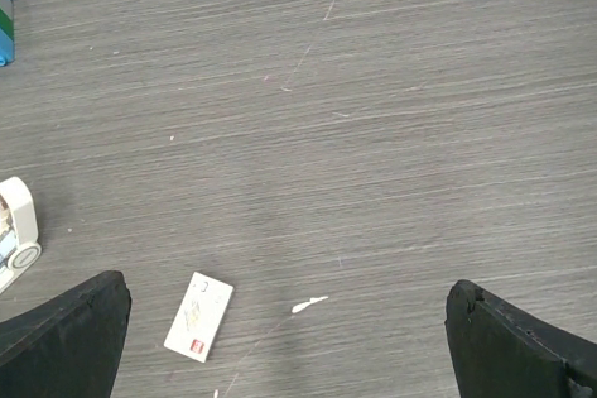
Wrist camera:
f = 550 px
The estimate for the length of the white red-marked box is 5.4cm.
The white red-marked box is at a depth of 37.0cm.
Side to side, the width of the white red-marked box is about 3.1cm.
